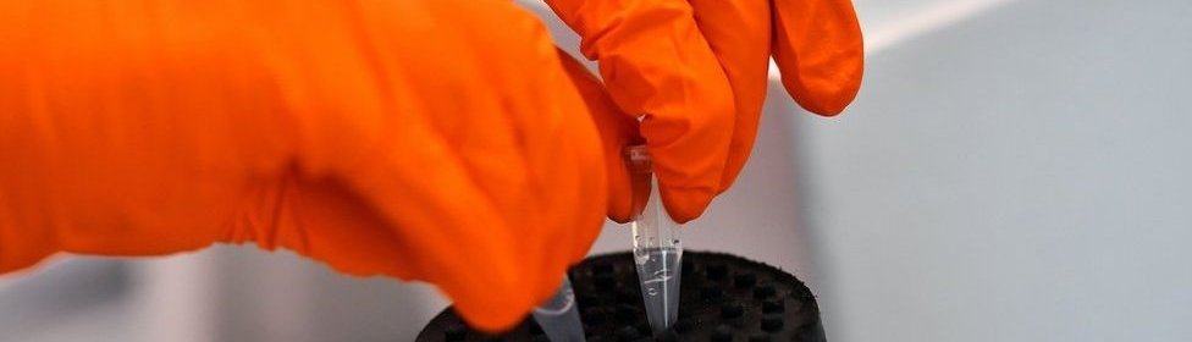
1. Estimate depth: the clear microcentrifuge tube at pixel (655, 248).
The range from the camera to the clear microcentrifuge tube at pixel (655, 248) is 0.333 meters.
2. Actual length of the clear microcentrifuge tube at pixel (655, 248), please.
Along its longest axis, the clear microcentrifuge tube at pixel (655, 248) measures 0.038 meters.
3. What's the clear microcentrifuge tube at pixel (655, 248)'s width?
The real-world width of the clear microcentrifuge tube at pixel (655, 248) is close to 0.010 meters.
